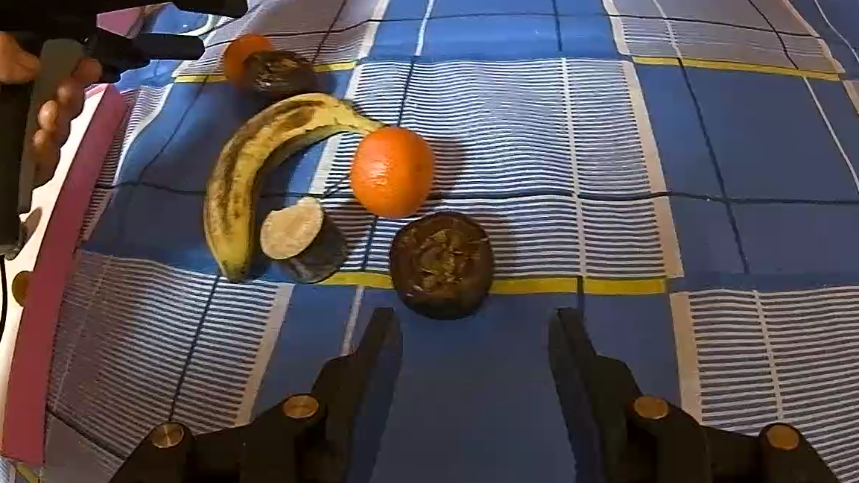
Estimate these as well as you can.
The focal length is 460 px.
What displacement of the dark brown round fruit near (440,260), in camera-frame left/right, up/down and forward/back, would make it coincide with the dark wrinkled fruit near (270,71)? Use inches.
left by 4.5; up by 4.0; forward by 3.3
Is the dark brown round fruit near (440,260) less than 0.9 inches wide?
No
